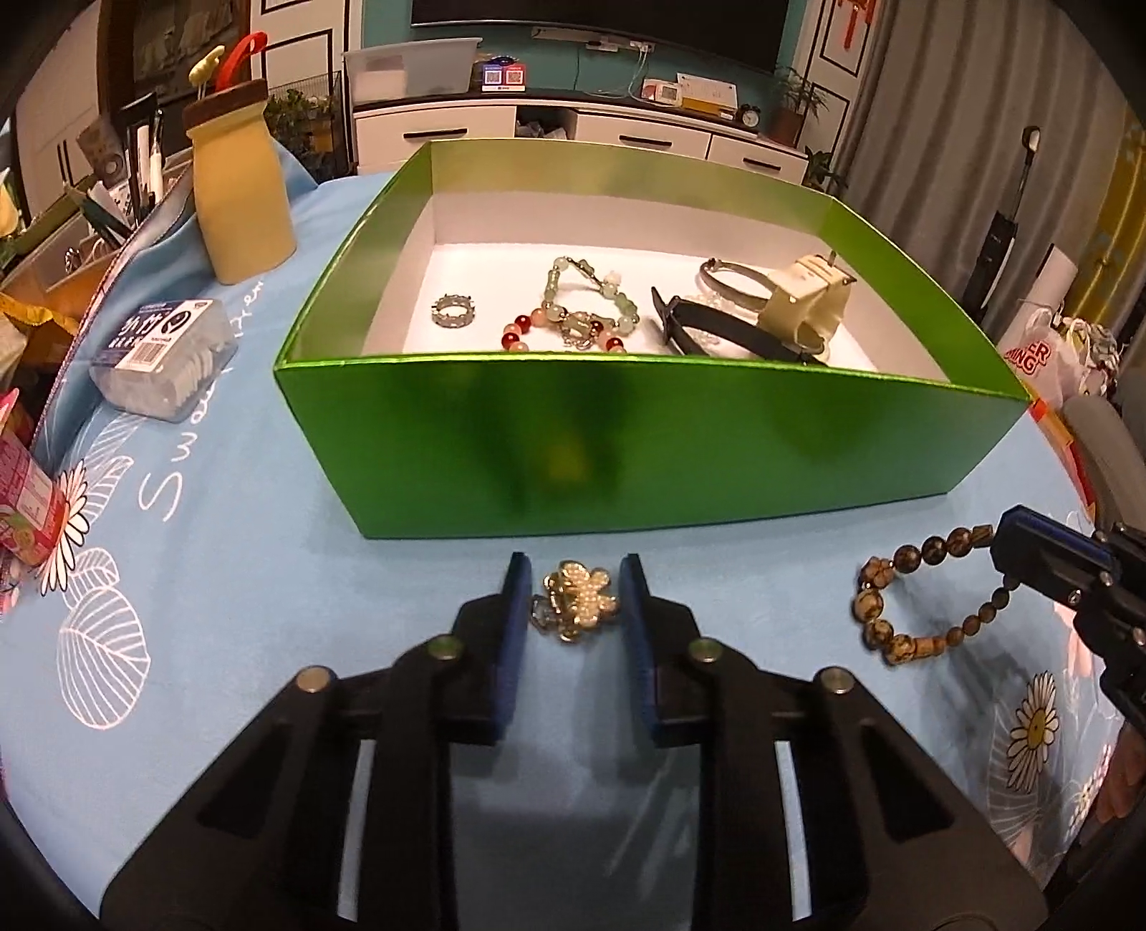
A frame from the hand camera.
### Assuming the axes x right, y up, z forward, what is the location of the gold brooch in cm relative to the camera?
(0.1, -4.3, 11.7)

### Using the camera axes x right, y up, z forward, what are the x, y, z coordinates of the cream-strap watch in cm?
(10.0, 6.4, 16.3)

